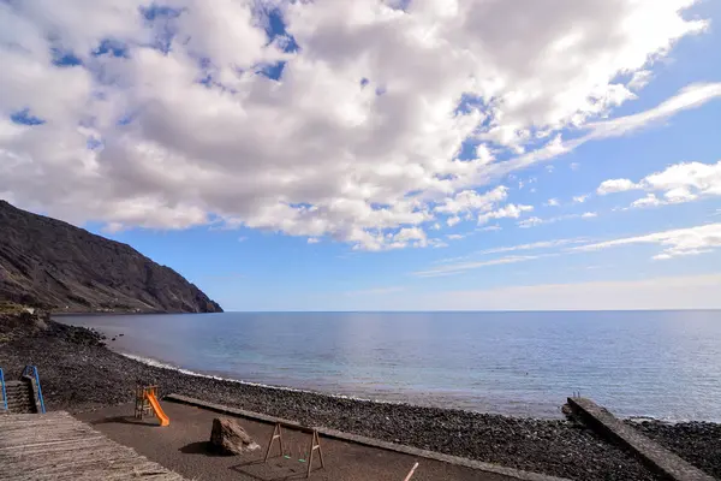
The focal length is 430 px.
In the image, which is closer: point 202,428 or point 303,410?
point 202,428

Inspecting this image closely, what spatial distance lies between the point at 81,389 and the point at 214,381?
1038cm

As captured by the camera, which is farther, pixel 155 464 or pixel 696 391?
pixel 696 391

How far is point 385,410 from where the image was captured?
22.8 m

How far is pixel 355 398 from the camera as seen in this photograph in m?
27.7

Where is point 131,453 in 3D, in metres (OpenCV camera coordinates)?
(-3.38, 3.15, 6.36)

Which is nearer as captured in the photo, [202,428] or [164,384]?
[202,428]

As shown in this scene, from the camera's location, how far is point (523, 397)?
30.4 metres

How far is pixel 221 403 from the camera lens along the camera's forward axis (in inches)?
827

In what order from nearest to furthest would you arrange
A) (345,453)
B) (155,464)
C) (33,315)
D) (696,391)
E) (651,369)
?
(155,464) < (345,453) < (696,391) < (651,369) < (33,315)

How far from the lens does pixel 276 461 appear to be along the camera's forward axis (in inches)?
437

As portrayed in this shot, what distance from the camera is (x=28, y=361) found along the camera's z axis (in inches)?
1286

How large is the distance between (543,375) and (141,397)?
1458 inches

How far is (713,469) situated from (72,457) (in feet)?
57.7

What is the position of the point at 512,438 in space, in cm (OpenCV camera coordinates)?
(590, 767, 1669)

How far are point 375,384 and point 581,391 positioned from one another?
16002mm

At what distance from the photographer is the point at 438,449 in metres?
14.8

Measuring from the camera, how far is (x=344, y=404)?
24172mm

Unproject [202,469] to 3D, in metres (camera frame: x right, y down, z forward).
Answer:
(-3.85, 5.58, 10.48)

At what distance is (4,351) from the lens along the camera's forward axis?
3878 centimetres

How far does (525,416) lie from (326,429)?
48.8ft

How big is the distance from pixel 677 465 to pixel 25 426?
16440 millimetres

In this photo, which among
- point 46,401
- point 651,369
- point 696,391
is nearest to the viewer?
point 46,401
